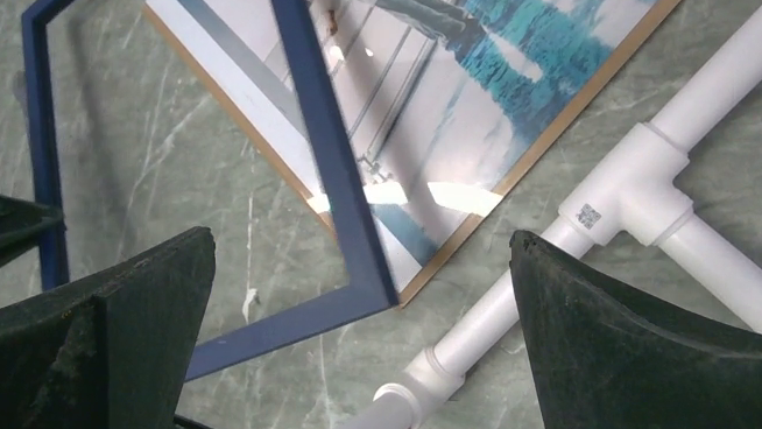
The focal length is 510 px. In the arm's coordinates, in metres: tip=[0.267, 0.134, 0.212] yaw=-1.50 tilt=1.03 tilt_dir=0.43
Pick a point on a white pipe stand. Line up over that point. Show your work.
White pipe stand: at (626, 198)
Spot straight below the gripper: (534, 221)
Error right in the picture ~ 0.057 m
Error up in the picture ~ 0.013 m
Picture right, in the arm's axes = (cos(yaw), sin(yaw)) = (cos(-1.50), sin(-1.50)) = (0.071, -0.997)
Picture up, in the arm's axes = (-sin(yaw), cos(yaw)) = (0.997, 0.071)
Move = error right * picture right + error up * picture up = 0.057 * (0.071, -0.997) + 0.013 * (0.997, 0.071) = (0.017, -0.056) m
Target = tip + move = (0.267, 0.134) + (0.017, -0.056) = (0.284, 0.078) m
Distance to move = sqrt(0.017**2 + (-0.056)**2) = 0.059 m
Already lined up (within 0.02 m)? 0.059 >= 0.02, so no
